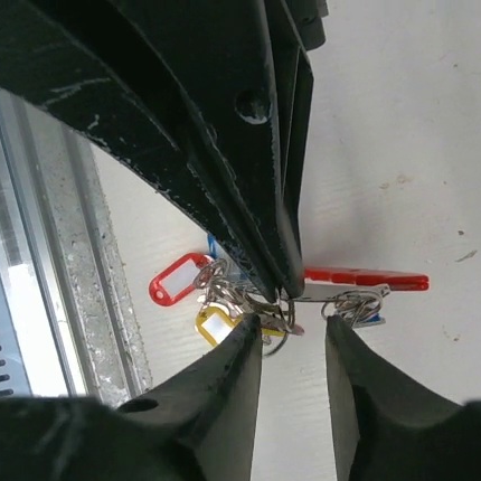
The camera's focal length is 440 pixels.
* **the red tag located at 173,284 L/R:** Left
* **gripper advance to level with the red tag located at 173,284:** 10.3 cm
